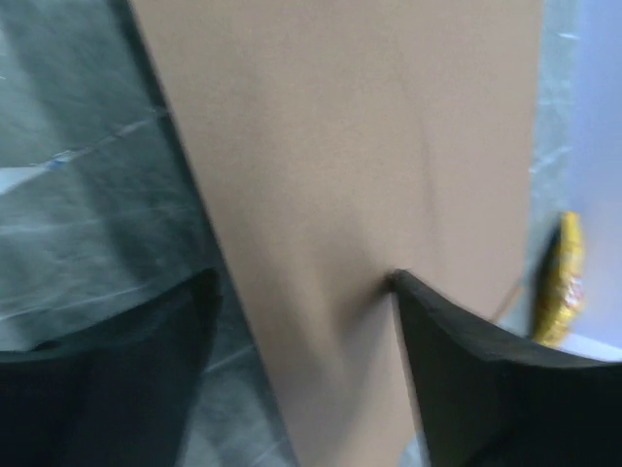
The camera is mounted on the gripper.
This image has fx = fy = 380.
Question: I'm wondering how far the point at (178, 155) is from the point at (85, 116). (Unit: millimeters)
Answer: About 35 mm apart.

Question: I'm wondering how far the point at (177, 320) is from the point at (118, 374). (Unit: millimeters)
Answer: About 30 mm apart.

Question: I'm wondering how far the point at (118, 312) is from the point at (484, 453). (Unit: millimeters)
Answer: About 133 mm apart.

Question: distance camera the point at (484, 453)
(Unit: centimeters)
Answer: Around 7.2 cm.

